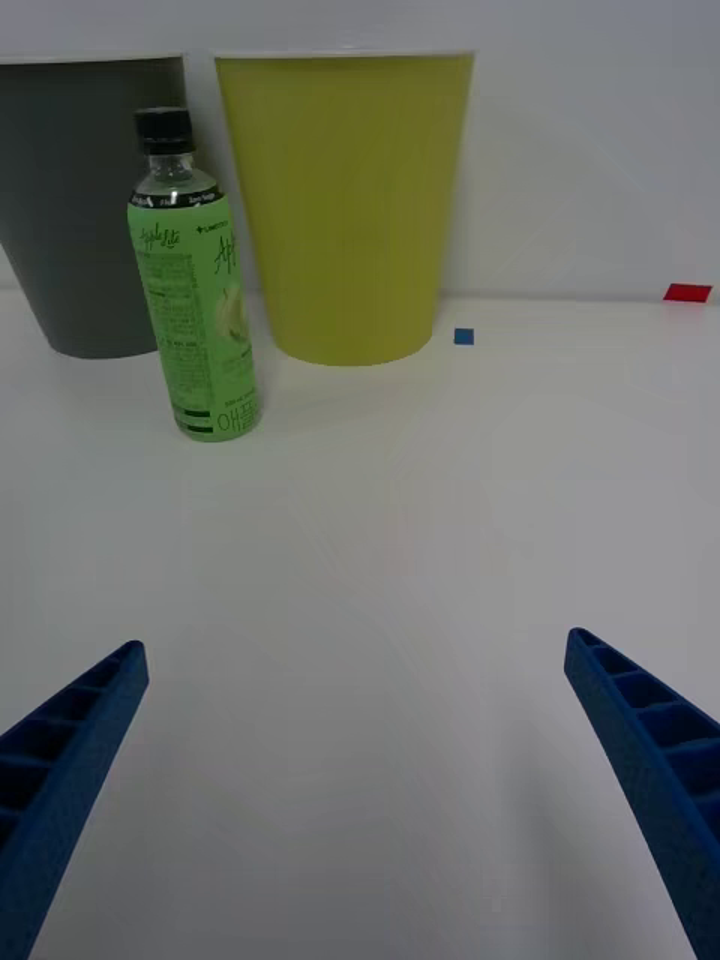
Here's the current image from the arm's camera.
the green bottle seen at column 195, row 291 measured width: 6.2 cm
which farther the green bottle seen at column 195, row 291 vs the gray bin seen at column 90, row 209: the gray bin
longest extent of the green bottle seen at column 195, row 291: 20.6 cm
